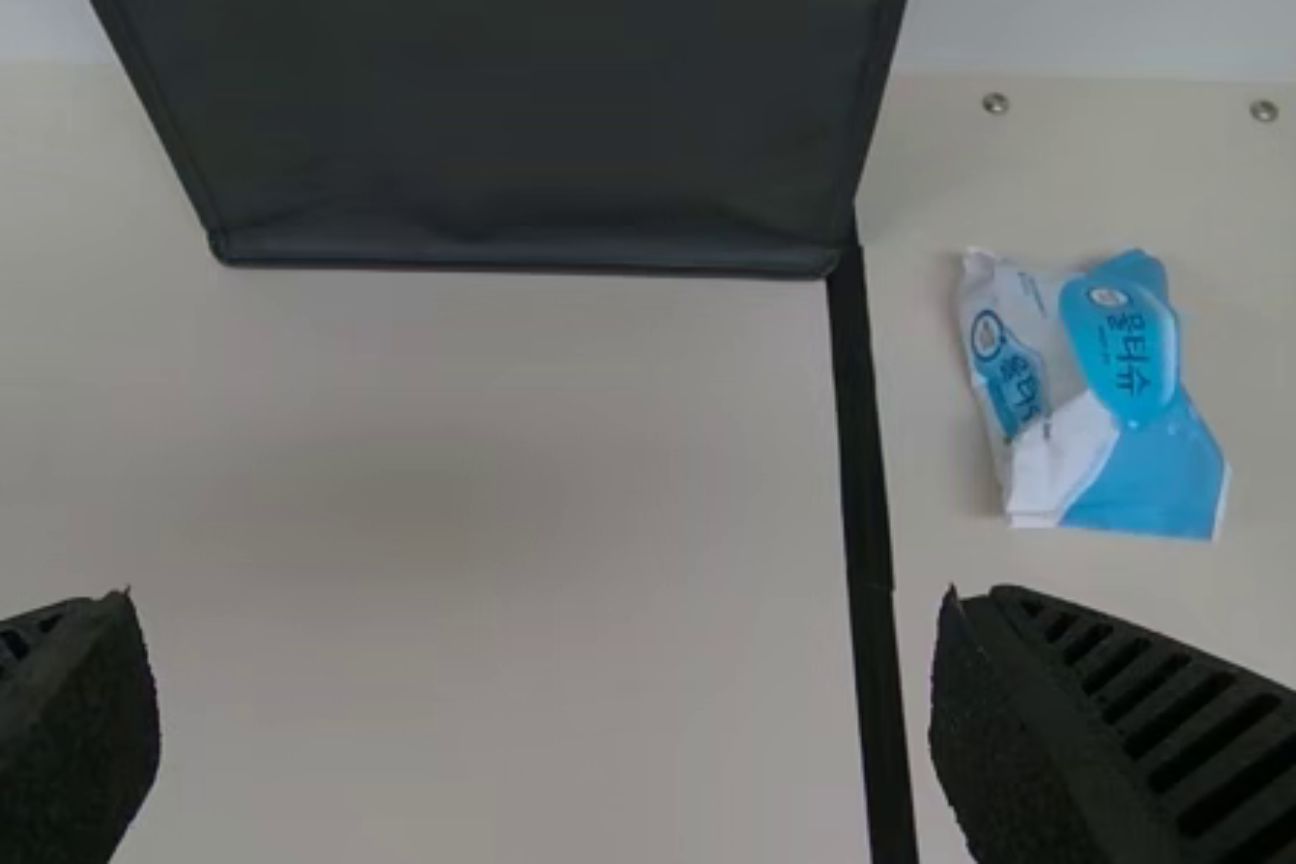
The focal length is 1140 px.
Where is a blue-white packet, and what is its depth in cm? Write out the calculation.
Location: (1103, 447)
Edge pixels: (986, 423), (1179, 371)
Span in the image = √((1179 - 986)² + (423 - 371)²) = 200 px
True span ≈ 7.9 cm
Depth = focal length × true span / span in the image = 1140 × 7.9 / 200 = 45.0 cm
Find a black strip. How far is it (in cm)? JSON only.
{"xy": [850, 355], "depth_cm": 52.2}
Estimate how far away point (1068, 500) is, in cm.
46.2
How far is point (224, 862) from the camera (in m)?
0.422
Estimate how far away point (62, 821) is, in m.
0.093
